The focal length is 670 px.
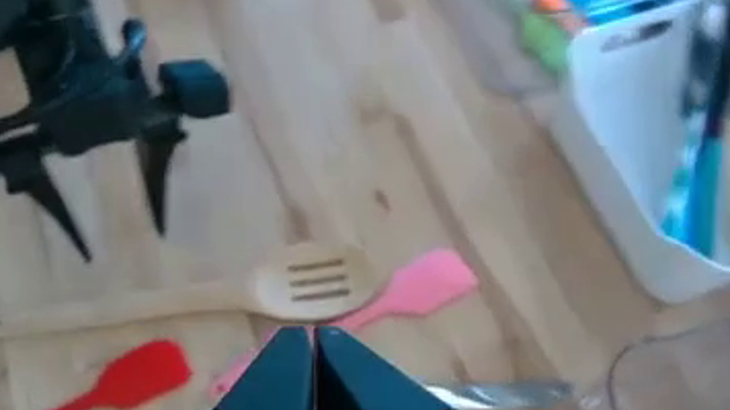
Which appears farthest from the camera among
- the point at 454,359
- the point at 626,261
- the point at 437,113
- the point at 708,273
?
the point at 437,113

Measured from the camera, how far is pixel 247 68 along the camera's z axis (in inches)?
22.98

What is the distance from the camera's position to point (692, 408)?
465 millimetres

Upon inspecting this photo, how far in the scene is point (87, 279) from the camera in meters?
0.482

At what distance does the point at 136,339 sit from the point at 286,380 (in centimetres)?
41.8

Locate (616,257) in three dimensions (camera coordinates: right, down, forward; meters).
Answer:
(0.179, 0.039, 0.515)

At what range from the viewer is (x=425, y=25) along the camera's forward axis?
61.4 centimetres

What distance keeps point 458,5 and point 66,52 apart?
1.206ft

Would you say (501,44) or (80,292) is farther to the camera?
(501,44)

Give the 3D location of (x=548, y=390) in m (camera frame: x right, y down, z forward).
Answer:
(0.121, 0.125, 0.465)

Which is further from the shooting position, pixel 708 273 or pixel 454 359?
pixel 454 359

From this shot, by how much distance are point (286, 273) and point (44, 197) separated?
0.589ft

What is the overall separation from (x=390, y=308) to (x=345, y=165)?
0.126m

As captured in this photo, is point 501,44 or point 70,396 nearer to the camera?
point 70,396

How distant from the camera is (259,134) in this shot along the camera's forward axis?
552mm

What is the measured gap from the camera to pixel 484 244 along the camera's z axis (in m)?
0.514

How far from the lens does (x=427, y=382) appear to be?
0.462 meters

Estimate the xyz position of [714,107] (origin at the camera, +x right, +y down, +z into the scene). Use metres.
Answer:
(0.239, -0.066, 0.510)

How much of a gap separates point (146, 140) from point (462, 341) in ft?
0.841

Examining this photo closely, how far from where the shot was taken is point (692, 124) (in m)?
0.506

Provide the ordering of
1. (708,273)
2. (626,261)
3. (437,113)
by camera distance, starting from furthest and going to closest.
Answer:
1. (437,113)
2. (626,261)
3. (708,273)

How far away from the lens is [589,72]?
0.522 meters
